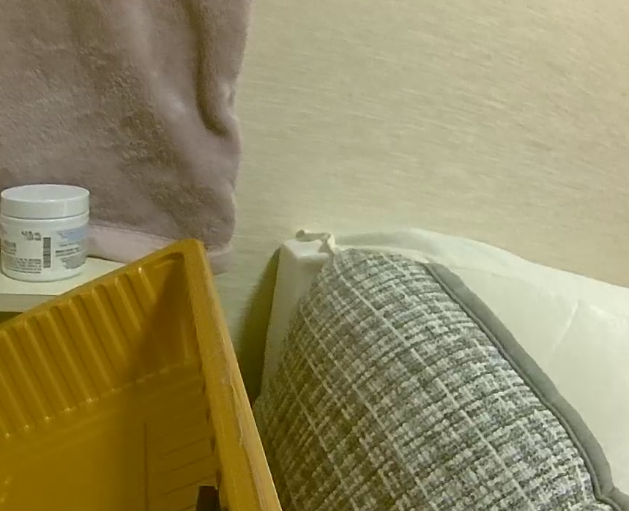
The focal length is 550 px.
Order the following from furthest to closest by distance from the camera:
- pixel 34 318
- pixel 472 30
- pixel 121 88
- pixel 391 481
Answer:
pixel 472 30 → pixel 121 88 → pixel 34 318 → pixel 391 481

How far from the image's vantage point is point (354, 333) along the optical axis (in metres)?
0.278

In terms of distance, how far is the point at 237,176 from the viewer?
40.1 cm

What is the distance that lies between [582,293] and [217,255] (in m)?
0.298

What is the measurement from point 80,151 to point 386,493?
0.985ft

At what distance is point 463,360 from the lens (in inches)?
9.62

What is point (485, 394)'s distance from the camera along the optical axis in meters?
0.228

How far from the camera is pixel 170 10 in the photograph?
344mm

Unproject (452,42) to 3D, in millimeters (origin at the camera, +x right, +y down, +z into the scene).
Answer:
(127, -196, 459)

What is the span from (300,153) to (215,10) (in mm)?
146

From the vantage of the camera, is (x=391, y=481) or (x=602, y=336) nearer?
(x=391, y=481)

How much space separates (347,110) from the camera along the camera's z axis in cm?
45.3

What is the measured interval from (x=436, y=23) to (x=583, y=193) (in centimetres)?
24.9

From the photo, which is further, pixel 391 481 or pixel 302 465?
pixel 302 465

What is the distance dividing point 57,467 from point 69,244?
145mm

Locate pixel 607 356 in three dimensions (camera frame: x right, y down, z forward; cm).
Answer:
(23.3, 6.6, 38.1)

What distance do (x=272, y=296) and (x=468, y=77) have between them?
273 millimetres

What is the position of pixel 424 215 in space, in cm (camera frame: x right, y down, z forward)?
(10.3, -3.9, 50.5)

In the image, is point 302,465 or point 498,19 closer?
point 302,465

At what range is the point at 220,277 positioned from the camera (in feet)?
1.521

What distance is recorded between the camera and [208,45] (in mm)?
356

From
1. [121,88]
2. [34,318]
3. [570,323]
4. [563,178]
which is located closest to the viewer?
[34,318]

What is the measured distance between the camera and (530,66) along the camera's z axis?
48.8cm
